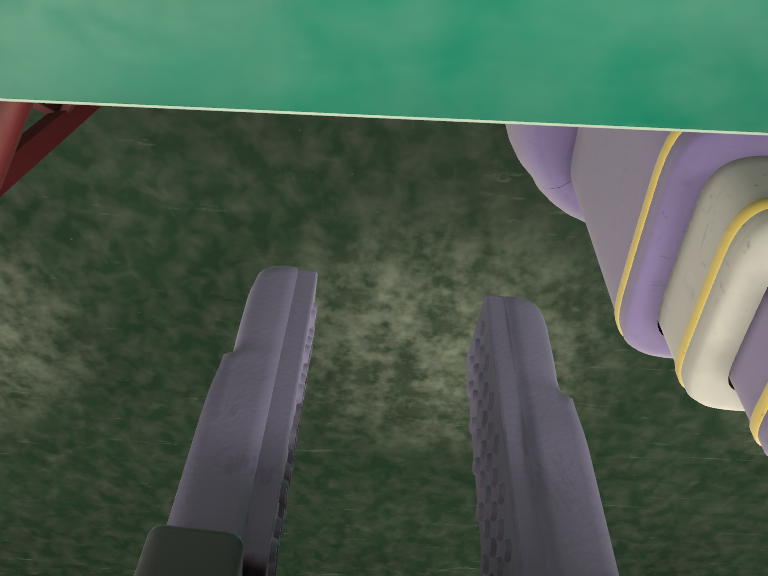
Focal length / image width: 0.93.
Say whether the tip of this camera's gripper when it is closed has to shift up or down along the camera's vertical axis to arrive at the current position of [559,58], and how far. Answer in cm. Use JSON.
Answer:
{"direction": "up", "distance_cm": 9.9}

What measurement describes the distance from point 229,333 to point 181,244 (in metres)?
0.219

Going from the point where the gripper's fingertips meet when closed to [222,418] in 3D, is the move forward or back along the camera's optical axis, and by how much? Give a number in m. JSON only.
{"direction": "back", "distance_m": 0.036}

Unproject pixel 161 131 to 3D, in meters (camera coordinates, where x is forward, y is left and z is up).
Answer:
(1.149, 0.355, 0.250)

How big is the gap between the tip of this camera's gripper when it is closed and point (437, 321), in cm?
125.2

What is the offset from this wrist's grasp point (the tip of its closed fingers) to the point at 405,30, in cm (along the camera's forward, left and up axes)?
(16.0, -0.7, 10.9)

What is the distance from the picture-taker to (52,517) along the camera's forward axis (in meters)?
1.832

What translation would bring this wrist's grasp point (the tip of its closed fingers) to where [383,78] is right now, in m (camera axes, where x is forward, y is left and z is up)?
(0.173, 0.002, 0.093)

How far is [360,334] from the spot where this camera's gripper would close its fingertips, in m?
1.278

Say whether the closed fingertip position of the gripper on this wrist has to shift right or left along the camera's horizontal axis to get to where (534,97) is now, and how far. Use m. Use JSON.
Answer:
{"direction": "right", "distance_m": 0.062}

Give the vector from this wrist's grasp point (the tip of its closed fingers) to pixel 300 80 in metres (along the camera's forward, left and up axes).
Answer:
(0.175, 0.037, 0.093)

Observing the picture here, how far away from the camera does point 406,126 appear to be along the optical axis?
3.703 feet

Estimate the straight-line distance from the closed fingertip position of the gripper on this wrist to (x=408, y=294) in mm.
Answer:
1209

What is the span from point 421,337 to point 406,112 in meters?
1.106

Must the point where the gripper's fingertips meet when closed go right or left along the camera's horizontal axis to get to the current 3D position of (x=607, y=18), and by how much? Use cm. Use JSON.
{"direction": "right", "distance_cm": 8.6}

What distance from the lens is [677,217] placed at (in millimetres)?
615

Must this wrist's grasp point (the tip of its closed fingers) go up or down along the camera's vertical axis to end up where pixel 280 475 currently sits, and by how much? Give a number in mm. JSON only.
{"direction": "down", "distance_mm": 18}

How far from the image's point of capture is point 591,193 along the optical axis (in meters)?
0.829

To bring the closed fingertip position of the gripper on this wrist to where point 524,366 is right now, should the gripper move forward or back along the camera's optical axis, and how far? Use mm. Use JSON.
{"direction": "back", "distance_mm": 19}

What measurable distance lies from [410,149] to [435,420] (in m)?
0.649
